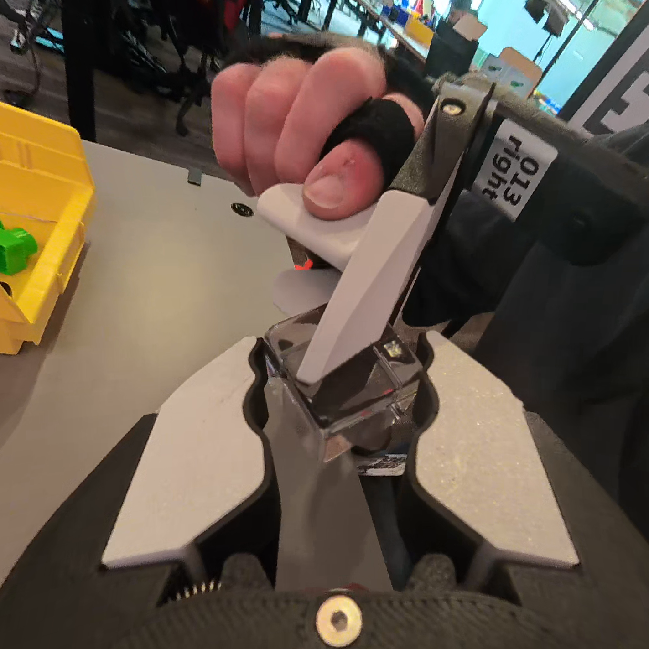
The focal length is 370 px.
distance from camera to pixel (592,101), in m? 0.654
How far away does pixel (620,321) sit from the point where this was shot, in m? 0.266
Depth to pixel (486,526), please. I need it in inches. 2.3
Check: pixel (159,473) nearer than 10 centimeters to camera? yes
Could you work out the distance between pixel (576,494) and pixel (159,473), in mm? 82
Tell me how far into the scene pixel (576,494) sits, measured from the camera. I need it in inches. 2.5
